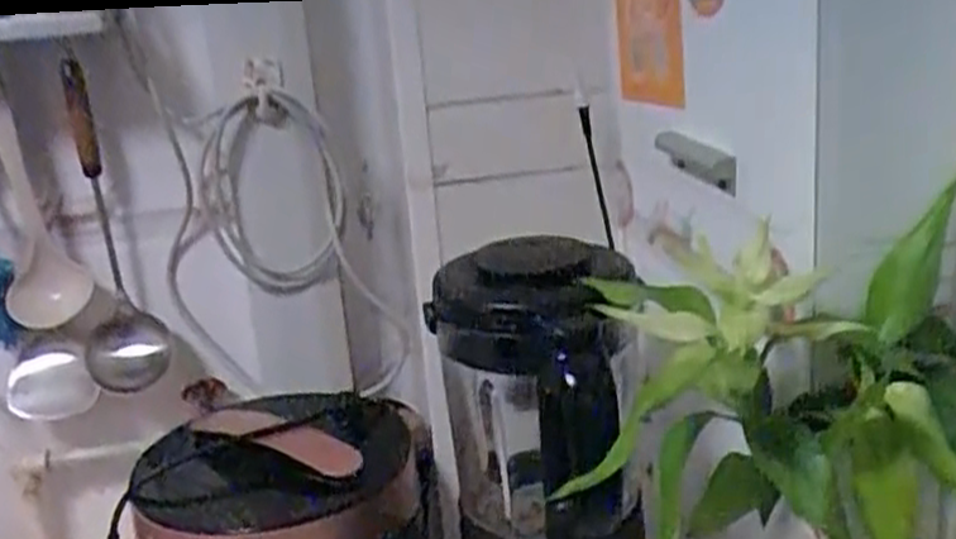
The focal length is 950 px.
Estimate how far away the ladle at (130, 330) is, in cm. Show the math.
Edges: (78, 62), (110, 391)
Real size ~ 32.5 cm
Apparent size = sqrt((110 - 78)**2 + (391 - 62)**2) = 331 px
Depth = focal length * real size / apparent size = 950 * 32.5 / 331 = 93.3 cm
